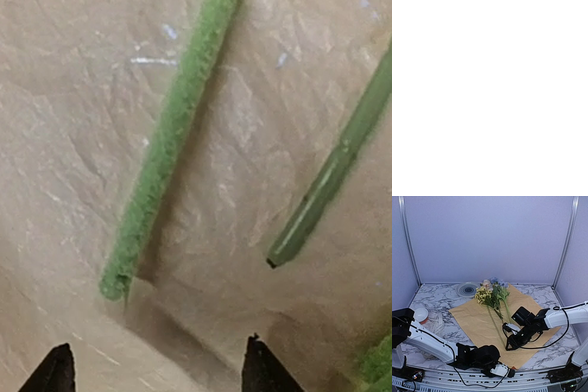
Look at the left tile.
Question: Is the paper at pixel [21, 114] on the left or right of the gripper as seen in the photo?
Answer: left

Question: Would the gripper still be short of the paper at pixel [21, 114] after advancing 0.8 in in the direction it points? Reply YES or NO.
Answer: YES.

